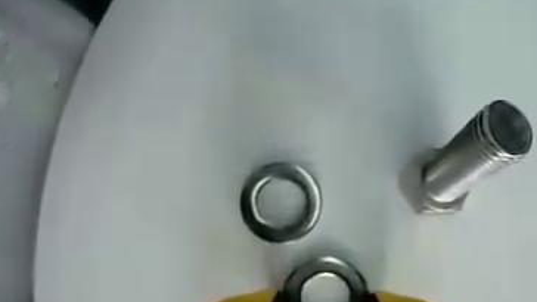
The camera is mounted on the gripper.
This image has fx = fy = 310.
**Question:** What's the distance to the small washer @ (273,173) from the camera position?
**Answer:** around 141 mm

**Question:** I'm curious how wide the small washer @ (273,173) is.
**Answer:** around 36 mm

